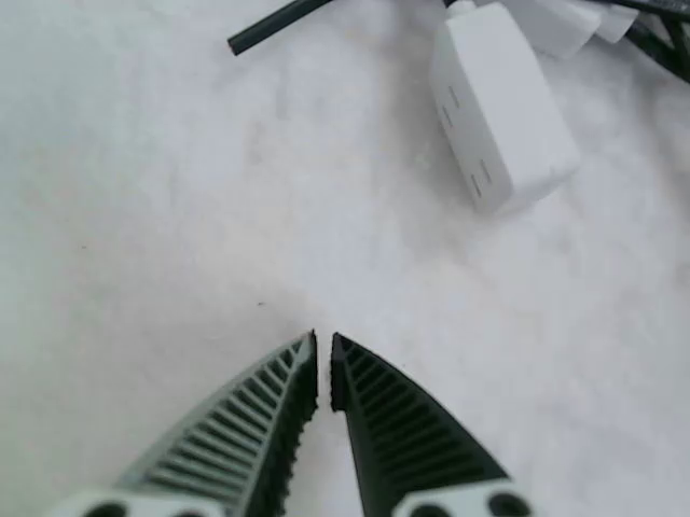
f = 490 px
Distance between the spot at pixel (126, 181) and the spot at pixel (232, 172) please
[m] Roughly is fine.
Answer: That's roughly 0.04 metres.
Distance between the spot at pixel (581, 493) and the spot at pixel (247, 209) please
[m] Roughly is fine.
Answer: That's roughly 0.15 metres.
Distance between the spot at pixel (328, 169) and the spot at pixel (422, 41) please
[m] Roughly is fine.
Answer: That's roughly 0.06 metres.
